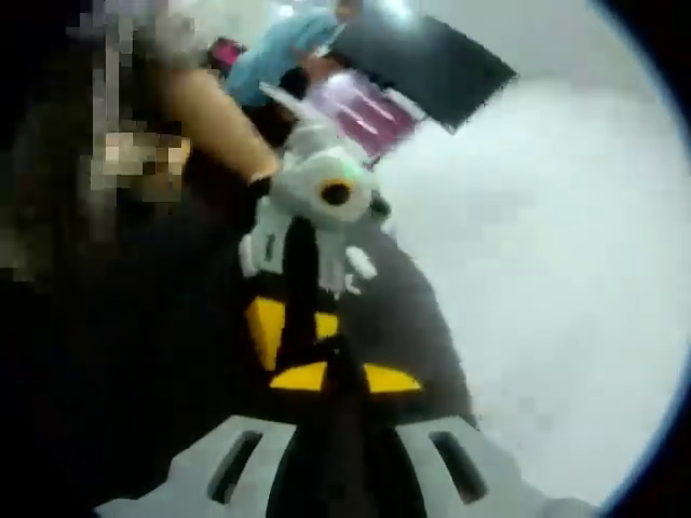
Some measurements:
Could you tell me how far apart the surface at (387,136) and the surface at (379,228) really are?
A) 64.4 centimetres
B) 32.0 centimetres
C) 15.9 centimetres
B
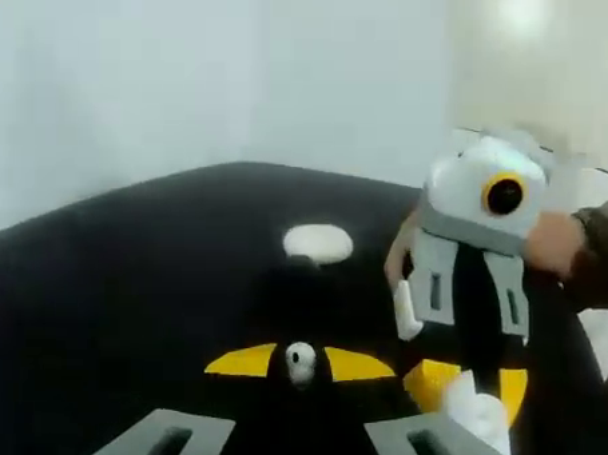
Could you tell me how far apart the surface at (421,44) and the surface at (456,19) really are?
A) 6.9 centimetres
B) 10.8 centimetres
B
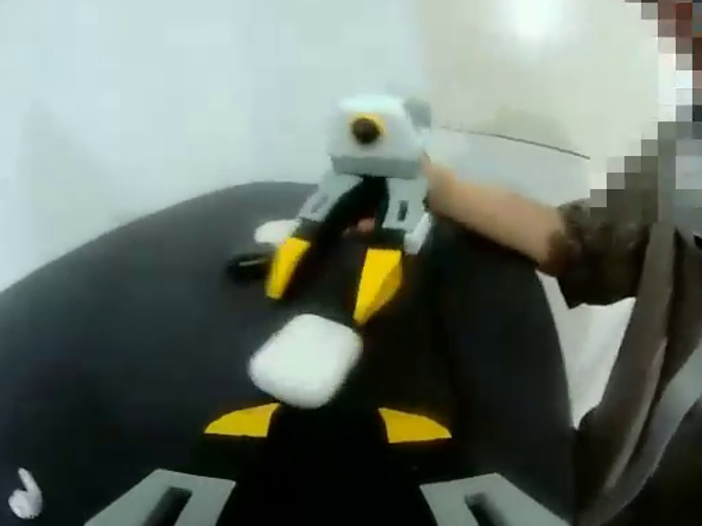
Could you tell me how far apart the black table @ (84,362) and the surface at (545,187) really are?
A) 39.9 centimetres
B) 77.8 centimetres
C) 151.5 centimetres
B
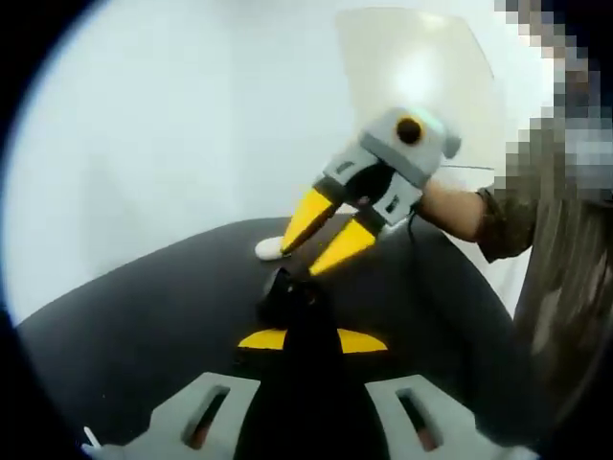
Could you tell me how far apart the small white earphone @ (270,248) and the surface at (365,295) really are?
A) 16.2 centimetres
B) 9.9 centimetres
A
